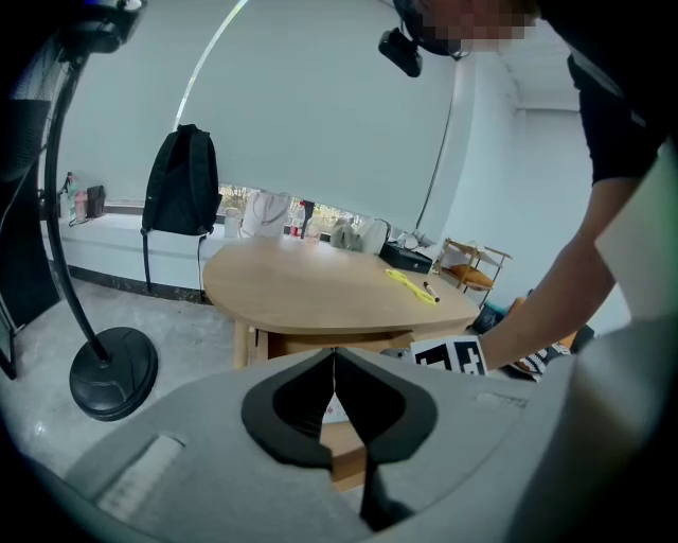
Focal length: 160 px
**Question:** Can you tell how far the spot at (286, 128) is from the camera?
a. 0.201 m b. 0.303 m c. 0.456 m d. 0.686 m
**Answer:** d. 0.686 m

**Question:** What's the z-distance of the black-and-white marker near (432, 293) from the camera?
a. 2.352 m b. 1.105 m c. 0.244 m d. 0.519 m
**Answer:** d. 0.519 m

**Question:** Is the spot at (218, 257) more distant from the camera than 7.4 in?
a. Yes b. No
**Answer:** a. Yes

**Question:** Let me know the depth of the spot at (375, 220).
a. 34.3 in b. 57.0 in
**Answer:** a. 34.3 in

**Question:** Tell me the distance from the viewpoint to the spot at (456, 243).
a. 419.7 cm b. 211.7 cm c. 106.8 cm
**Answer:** c. 106.8 cm

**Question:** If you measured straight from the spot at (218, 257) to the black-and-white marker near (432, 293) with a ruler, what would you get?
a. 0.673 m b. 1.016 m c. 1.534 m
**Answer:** a. 0.673 m

